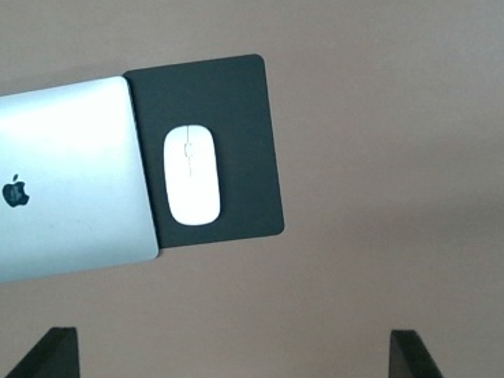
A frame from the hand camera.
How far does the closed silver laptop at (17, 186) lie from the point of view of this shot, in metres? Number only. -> 0.600
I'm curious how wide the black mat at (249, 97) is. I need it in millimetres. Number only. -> 151
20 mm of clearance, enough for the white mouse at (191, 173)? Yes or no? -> No.
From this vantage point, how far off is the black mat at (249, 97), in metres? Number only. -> 0.598
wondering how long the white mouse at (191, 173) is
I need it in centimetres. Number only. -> 11.4
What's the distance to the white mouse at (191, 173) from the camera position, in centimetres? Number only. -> 58.8
